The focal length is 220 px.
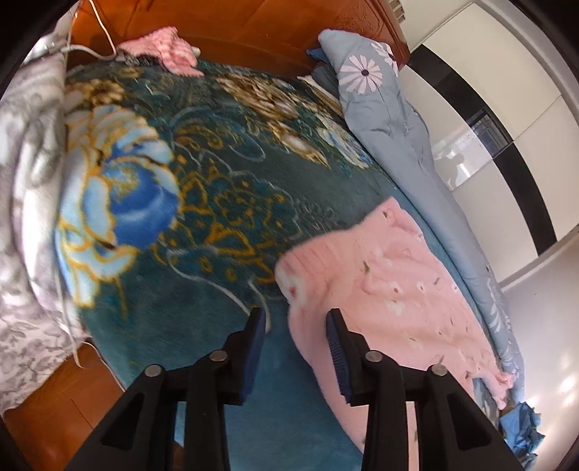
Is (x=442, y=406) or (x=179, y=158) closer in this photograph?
(x=442, y=406)

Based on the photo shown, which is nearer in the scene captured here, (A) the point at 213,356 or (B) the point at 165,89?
(A) the point at 213,356

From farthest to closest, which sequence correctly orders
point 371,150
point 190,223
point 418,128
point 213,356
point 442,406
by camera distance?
1. point 418,128
2. point 371,150
3. point 190,223
4. point 213,356
5. point 442,406

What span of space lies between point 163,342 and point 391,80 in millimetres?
872

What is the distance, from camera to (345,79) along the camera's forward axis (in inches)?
18.64

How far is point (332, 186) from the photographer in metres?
0.338

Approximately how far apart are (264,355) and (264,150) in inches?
10.10

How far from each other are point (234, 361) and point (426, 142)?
4.848 feet

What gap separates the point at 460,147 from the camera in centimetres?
125.6

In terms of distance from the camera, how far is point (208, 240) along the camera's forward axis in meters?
0.163

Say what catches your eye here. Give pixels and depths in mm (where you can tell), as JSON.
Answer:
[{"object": "dark teal floral blanket", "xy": [188, 202], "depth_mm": 167}, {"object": "grey floral sheet", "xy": [25, 180]}, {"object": "fluffy pink garment", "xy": [391, 296], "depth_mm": 238}, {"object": "pink striped cloth", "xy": [167, 50]}, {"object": "wooden headboard", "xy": [253, 21]}, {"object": "blue-grey daisy-print quilt", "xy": [391, 120], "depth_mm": 582}]

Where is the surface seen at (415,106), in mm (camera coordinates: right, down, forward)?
(991, -1206, 1296)

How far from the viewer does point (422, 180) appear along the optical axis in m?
0.602

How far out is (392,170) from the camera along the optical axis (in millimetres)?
562

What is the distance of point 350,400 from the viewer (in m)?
0.064

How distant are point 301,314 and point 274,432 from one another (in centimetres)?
8.9

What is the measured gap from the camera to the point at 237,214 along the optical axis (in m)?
0.192

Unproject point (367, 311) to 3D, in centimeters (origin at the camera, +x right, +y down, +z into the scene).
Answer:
(6.9, 5.1, 19.4)
